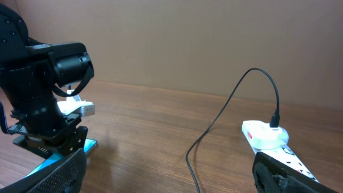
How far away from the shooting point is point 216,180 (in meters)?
0.30

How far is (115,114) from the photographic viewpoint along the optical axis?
0.52 m

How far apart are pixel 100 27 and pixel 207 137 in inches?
23.04

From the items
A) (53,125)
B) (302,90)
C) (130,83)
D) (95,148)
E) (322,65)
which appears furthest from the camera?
(130,83)

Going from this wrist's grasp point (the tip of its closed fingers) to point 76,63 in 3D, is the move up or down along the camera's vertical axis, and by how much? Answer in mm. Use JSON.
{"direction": "up", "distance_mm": 88}

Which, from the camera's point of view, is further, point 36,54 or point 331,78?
point 331,78

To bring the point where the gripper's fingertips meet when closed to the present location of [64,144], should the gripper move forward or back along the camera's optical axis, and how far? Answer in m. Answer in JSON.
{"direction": "forward", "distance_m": 0.186}

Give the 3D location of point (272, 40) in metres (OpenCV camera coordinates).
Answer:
(0.293, -0.159, 0.492)

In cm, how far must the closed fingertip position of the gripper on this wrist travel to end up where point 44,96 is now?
25.8

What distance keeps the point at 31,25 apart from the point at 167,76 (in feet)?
2.37

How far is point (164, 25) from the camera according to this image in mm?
589

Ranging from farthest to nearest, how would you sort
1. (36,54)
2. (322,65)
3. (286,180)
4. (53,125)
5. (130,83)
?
(130,83), (322,65), (53,125), (36,54), (286,180)

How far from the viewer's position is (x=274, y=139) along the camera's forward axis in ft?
1.04

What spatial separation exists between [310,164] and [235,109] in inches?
8.83

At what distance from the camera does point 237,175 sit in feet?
1.00

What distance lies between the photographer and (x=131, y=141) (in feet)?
1.32

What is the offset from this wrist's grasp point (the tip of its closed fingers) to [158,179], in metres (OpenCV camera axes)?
(-0.021, 0.112, 0.209)

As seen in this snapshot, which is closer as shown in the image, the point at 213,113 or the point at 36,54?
the point at 36,54

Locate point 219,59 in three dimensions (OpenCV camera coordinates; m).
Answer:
(0.162, -0.121, 0.568)

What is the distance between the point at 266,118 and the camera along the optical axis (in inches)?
18.57

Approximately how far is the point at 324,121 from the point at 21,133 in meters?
0.67

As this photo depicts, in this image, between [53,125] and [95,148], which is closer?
[53,125]

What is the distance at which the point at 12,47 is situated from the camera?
0.21m

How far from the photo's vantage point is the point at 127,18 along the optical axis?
628 mm

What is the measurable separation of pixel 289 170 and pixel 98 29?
0.77 metres

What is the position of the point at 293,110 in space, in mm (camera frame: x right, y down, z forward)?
(363, 43, 506)

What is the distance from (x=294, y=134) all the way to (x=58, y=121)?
0.49m
